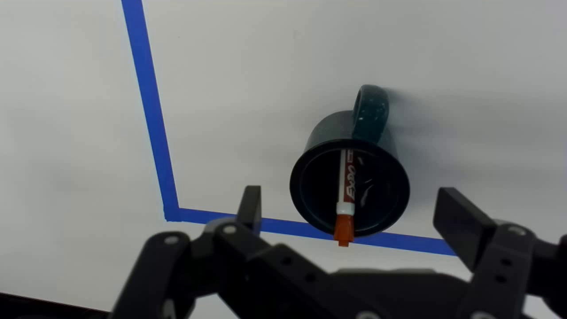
1. Say whether the marker is located less than 0.2 meters from the camera that shot this.
No.
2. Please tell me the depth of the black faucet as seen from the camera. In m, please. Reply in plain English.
This image doesn't seem to have a black faucet in it.
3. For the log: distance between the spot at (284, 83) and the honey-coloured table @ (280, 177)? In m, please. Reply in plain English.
The camera can't see the honey-coloured table from here.
